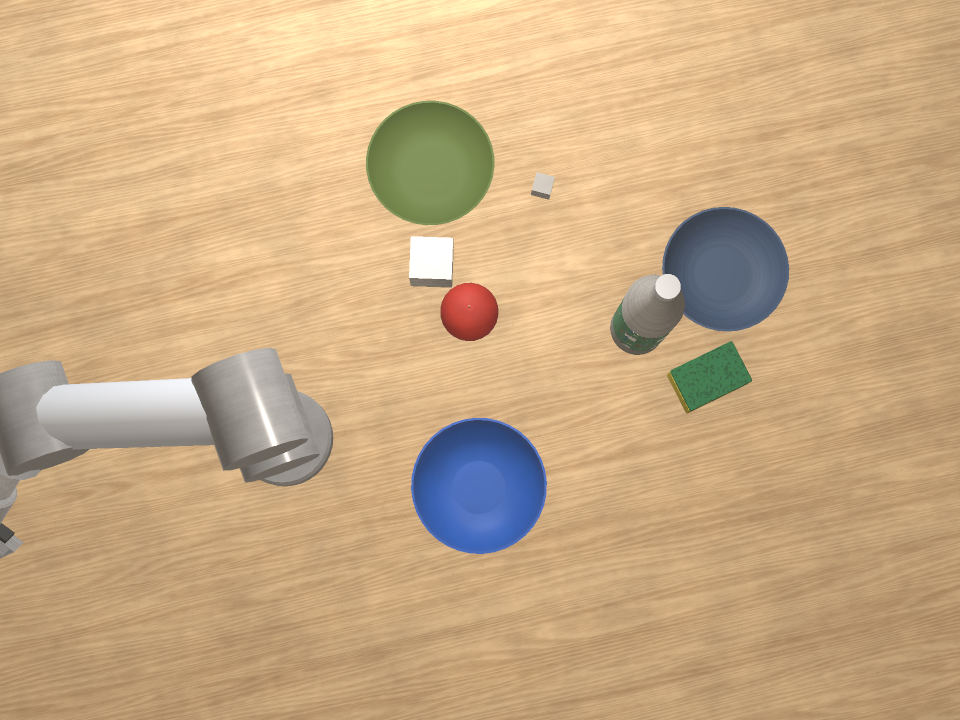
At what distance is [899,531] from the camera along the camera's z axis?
6.079 feet

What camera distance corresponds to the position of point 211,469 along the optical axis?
6.101ft

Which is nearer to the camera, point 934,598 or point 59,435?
point 59,435

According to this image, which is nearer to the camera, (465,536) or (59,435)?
(59,435)

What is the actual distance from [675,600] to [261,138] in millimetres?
870

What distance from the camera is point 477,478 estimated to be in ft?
6.088

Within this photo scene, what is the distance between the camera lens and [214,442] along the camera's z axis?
1487 millimetres

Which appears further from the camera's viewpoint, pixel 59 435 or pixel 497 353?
pixel 497 353

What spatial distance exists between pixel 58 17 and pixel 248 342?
1.819 ft

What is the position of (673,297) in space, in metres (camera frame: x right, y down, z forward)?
(0.228, -0.074, 1.591)

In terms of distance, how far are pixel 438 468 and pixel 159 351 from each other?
0.423 meters

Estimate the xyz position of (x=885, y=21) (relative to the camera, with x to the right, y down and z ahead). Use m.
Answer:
(0.588, -0.491, 1.956)

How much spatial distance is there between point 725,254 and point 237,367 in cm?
76.6

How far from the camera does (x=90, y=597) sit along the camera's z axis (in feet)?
6.018

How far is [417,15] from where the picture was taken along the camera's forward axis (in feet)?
6.408

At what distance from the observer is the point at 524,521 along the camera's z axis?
1821 mm

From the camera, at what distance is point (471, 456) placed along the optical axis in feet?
6.098
